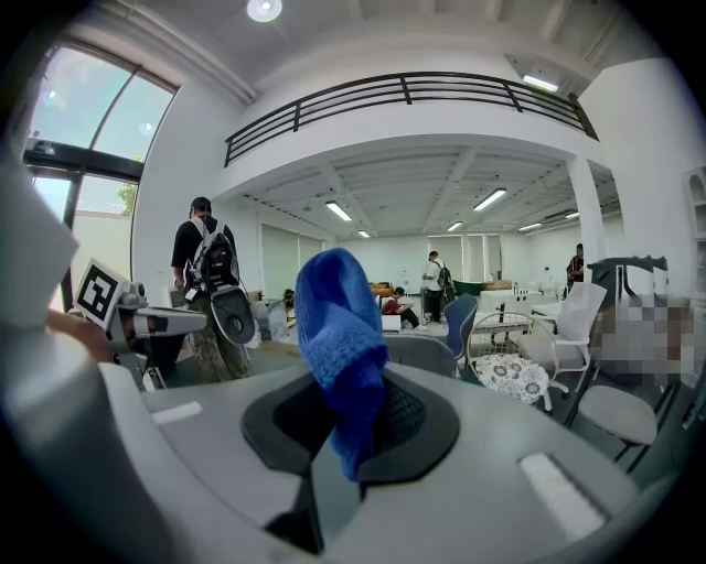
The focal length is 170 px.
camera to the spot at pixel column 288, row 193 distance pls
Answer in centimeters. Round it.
303 centimeters, roughly.
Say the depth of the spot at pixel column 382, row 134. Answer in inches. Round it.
Roughly 56 inches.
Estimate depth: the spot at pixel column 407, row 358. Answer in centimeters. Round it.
Close to 61 centimeters.
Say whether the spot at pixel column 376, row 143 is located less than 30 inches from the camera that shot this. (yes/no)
No
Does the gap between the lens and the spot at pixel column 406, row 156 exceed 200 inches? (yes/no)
No
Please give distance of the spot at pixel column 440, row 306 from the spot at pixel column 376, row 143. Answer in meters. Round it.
3.72 meters or so.
